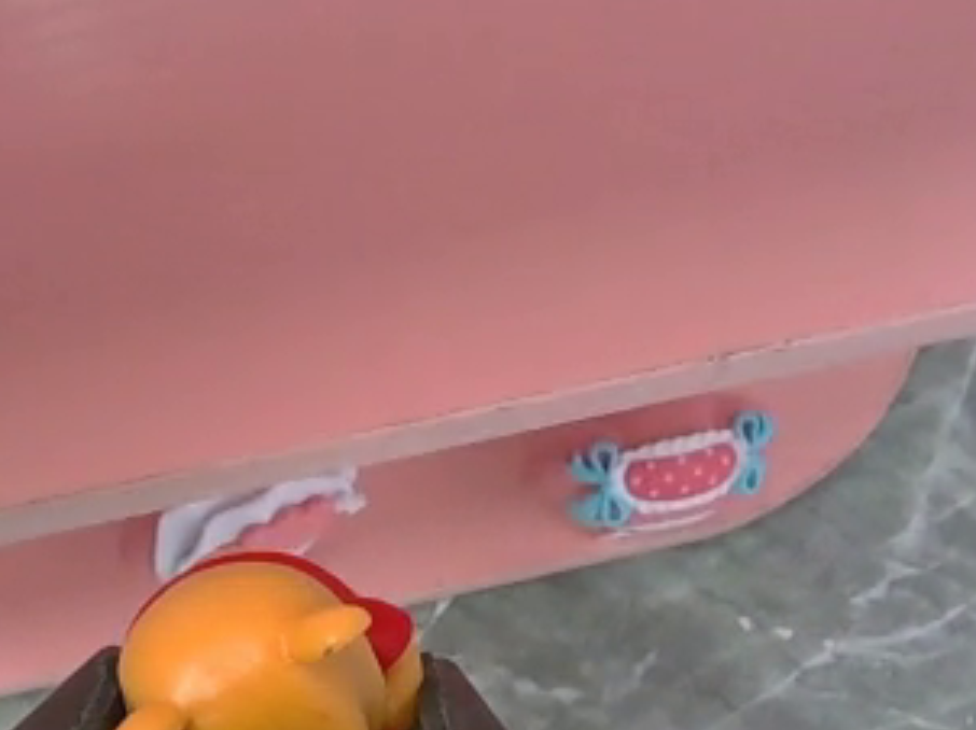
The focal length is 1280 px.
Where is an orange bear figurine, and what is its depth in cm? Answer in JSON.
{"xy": [269, 679], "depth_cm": 10.6}
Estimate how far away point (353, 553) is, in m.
0.333
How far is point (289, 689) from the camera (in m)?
0.106
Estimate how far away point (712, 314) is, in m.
0.170
